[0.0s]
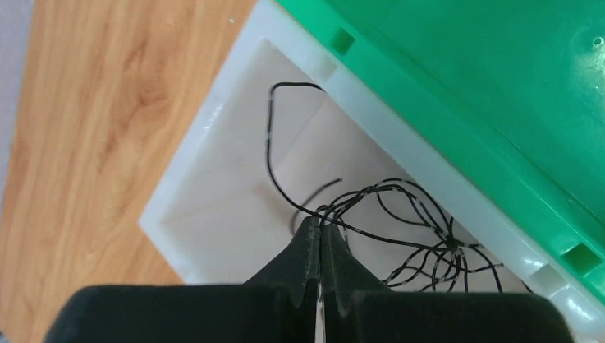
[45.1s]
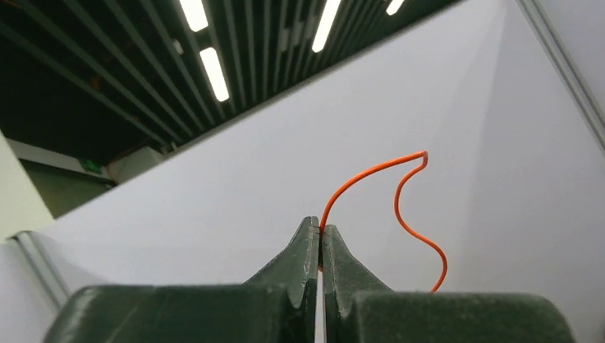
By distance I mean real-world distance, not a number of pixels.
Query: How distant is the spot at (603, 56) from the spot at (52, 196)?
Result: 135.9in.
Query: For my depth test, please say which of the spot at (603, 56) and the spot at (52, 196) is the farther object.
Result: The spot at (52, 196).
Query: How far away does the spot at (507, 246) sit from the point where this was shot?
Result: 31.1in.
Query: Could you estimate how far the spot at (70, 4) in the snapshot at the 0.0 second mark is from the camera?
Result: 11.8in.
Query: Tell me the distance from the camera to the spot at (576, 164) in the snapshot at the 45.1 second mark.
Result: 32.6in.
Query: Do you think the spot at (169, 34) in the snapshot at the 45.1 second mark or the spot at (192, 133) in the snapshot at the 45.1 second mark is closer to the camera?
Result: The spot at (169, 34) in the snapshot at the 45.1 second mark.
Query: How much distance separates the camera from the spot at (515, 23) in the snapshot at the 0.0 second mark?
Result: 5.9in.
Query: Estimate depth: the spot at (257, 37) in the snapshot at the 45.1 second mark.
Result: 125.4in.
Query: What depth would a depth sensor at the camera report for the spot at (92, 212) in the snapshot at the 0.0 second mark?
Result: 13.1in.
